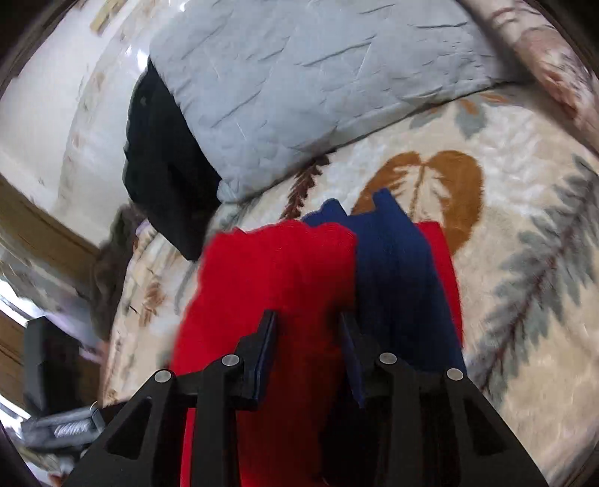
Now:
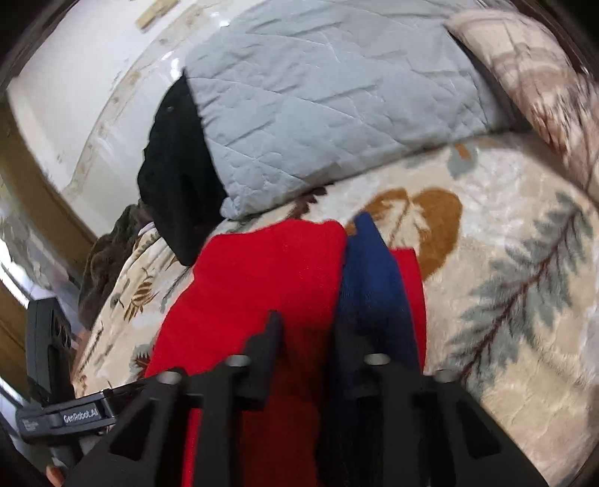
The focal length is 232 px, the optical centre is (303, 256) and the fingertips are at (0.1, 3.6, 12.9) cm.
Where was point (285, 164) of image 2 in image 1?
[280, 137]
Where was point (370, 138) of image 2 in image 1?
[370, 99]
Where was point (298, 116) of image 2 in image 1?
[287, 84]
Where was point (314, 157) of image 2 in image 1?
[311, 126]
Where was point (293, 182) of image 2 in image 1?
[292, 155]
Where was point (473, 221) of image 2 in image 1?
[495, 187]
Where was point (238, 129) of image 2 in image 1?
[221, 108]
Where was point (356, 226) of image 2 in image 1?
[374, 200]
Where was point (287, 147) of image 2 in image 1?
[280, 118]
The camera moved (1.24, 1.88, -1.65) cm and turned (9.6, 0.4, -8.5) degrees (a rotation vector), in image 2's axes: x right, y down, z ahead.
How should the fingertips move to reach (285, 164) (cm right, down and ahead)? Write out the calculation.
Match in image 1: (280, 137)
Lens distortion: too large to triangulate
Depth ~ 26.9 cm
Right of the camera ~ -2.3 cm
Down from the camera ~ -11.3 cm
From the fingertips = (right, down, depth) - fingertips = (-2.3, -11.3, 26.9) - (0.1, 3.6, 12.9) = (-2.4, -14.9, 14.0) cm
Between the fingers? no
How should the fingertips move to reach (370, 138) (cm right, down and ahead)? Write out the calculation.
Match in image 1: (370, 99)
Lens distortion: too large to triangulate
Depth ~ 23.7 cm
Right of the camera ~ 7.7 cm
Down from the camera ~ -13.8 cm
From the fingertips = (right, down, depth) - fingertips = (7.7, -13.8, 23.7) - (0.1, 3.6, 12.9) = (7.6, -17.4, 10.8) cm
Between the fingers? no
